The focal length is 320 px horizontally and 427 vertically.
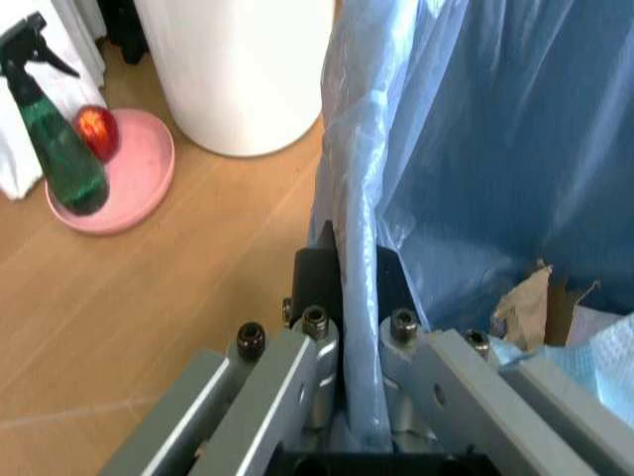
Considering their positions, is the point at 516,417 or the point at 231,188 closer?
the point at 516,417

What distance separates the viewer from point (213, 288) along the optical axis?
50.8 centimetres

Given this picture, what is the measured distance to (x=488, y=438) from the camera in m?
0.07

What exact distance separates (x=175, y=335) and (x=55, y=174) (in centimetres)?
26.3

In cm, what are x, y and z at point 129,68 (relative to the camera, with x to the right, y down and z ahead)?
(-40.6, -28.4, 69.8)

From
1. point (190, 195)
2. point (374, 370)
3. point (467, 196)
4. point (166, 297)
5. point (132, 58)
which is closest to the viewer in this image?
point (374, 370)

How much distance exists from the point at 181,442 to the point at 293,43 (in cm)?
50.4

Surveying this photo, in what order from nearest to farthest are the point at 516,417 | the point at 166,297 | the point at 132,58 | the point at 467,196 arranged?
the point at 516,417 → the point at 467,196 → the point at 166,297 → the point at 132,58

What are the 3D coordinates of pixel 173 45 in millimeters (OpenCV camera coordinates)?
(-214, -225, 485)

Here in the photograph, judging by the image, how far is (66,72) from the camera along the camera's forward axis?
1.443 ft

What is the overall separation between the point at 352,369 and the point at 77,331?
524mm

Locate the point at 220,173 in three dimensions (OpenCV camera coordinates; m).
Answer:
(-0.175, -0.095, 0.601)

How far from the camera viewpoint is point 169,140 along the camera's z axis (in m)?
0.59

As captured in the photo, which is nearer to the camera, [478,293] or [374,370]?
[374,370]

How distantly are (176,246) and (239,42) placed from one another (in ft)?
0.87

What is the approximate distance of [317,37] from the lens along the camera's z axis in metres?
0.53

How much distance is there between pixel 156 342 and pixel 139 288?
7.7 centimetres

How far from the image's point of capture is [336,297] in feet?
0.34

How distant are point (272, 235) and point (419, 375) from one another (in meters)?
0.48

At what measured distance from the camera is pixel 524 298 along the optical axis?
223mm

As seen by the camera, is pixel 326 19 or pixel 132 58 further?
pixel 132 58

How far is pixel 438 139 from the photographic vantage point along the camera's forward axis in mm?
220

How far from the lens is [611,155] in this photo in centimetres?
17.9
